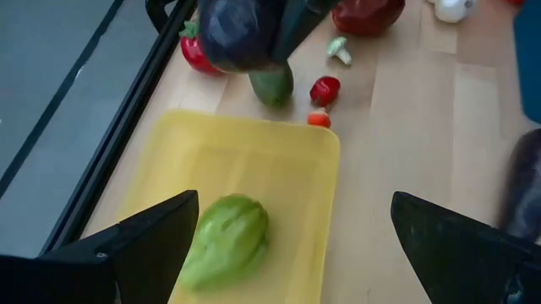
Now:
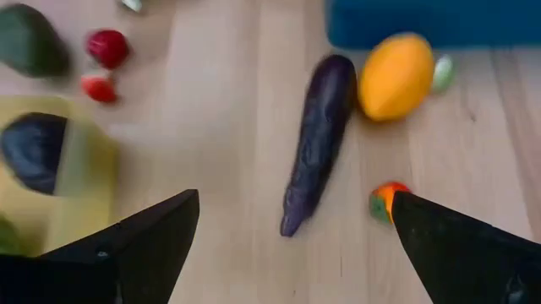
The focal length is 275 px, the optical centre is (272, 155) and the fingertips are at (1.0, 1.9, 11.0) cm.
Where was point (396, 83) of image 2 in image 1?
out of view
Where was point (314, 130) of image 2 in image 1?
[530, 192]
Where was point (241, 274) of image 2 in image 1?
out of view
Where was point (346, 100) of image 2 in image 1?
out of view
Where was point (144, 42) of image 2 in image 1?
[348, 88]
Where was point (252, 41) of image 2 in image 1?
[447, 102]
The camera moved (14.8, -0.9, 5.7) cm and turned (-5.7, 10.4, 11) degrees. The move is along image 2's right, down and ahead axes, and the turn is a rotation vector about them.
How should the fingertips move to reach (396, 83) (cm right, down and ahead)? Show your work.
In image 1: out of view, so can't triangulate
Depth ≈ 21.3 cm
Right of the camera = (x - centre x) * depth / focal length = (396 - 272) * 21.3 / 275 = 9.6 cm
Down from the camera = (y - centre y) * depth / focal length = (83 - 155) * 21.3 / 275 = -5.6 cm
From the fingertips = (right, down, depth) - fingertips = (9.6, -5.6, 21.3) - (1.0, 1.9, 11.0) = (8.6, -7.5, 10.3) cm
Would closing now pinch that exact spot? no
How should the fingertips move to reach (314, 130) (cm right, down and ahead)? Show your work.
In image 1: (530, 192)
Lens distortion: small
With the camera's turn undone = (530, 192) rotated by (5.7, -10.4, -11) degrees = (449, 123)
Shift in x = 449 - 314 = 135 px
Pixels from centre = 449 - 272 = 177 px
Depth = (focal length * move right - pixels from centre * move ahead) / shift = (275 * 14.8 - 177 * 5.7) / 135 = (4070 - 1008.9) / 135 = 3061.1 / 135 = 22.7 cm
Right of the camera = (x - centre x) * depth / focal length = (314 - 272) * 22.7 / 275 = 3.5 cm
Down from the camera = (y - centre y) * depth / focal length = (130 - 155) * 22.7 / 275 = -2.1 cm
From the fingertips = (right, down, depth) - fingertips = (3.5, -2.1, 22.7) - (1.0, 1.9, 11.0) = (2.5, -4.0, 11.7) cm
Would closing now pinch that exact spot? no
